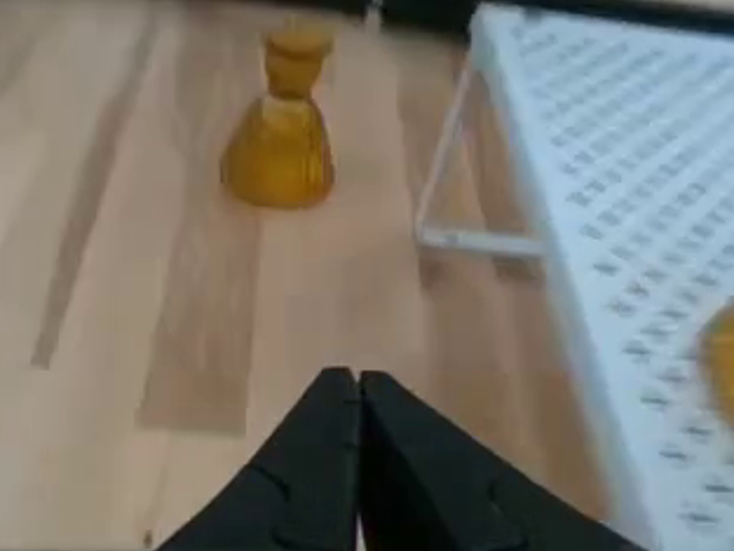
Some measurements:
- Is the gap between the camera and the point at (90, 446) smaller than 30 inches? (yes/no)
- Yes
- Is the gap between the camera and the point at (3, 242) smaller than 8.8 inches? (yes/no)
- No
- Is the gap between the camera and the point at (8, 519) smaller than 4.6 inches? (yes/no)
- No
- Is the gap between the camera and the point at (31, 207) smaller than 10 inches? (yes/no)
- No
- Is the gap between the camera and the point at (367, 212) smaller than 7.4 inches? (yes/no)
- No
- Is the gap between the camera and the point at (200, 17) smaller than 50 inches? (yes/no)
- Yes
